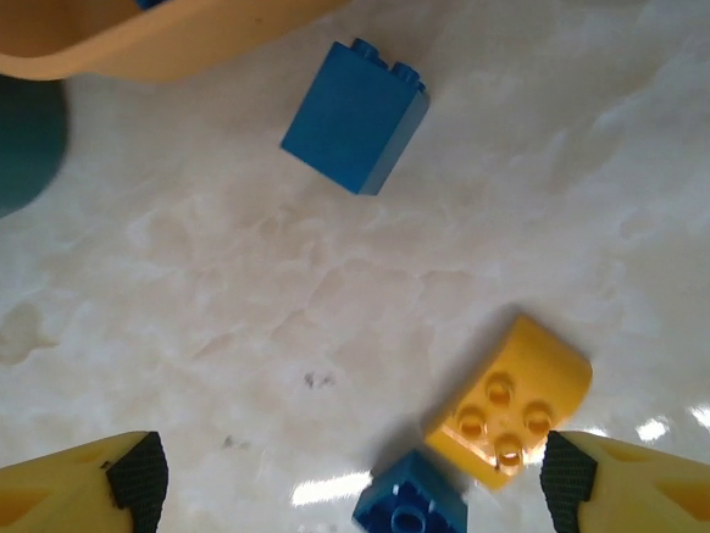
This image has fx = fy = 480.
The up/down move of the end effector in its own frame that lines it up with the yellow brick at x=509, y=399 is 3.9 cm down.
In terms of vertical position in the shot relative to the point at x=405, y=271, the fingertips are further down.
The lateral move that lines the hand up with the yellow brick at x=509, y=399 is 5.4 cm right.
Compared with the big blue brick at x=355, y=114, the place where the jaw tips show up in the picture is lower.
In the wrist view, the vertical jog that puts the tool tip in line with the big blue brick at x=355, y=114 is 5.2 cm up.
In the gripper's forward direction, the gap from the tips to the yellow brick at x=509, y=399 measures 6.2 cm.
